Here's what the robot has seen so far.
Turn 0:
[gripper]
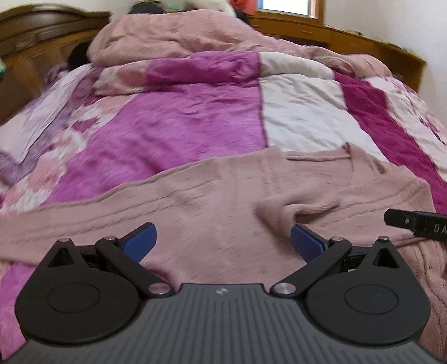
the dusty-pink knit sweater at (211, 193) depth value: 302 millimetres
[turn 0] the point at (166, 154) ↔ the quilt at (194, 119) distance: 152 millimetres
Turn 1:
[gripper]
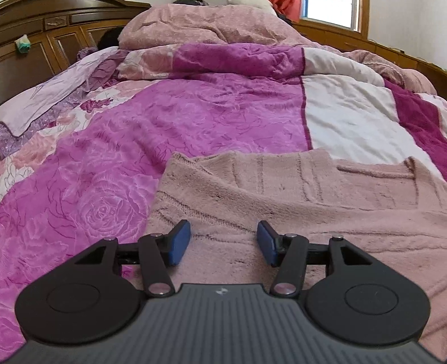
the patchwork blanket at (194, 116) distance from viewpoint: 340 millimetres
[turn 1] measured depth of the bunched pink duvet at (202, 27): 670 millimetres
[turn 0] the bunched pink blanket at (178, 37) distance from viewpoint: 742 millimetres
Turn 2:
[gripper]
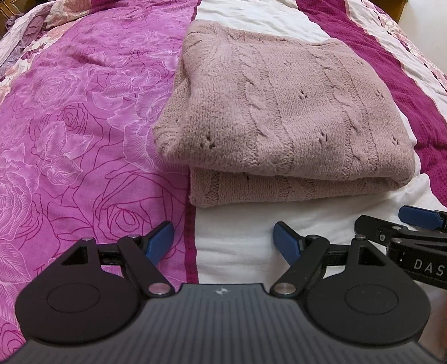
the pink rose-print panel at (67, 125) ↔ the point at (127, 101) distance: 77 millimetres
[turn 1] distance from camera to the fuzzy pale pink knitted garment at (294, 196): 202 millimetres
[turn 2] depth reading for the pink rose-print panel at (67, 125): 183 millimetres
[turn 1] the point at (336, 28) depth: 1637 millimetres
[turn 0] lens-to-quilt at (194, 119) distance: 487 millimetres
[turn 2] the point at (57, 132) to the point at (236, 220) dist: 213 millimetres
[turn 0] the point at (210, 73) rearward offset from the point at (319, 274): 557 millimetres
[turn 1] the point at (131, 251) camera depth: 89 millimetres
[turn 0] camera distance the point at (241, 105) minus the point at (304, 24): -1164 millimetres
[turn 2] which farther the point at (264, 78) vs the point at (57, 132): the point at (57, 132)
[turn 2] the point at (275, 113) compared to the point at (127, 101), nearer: the point at (275, 113)
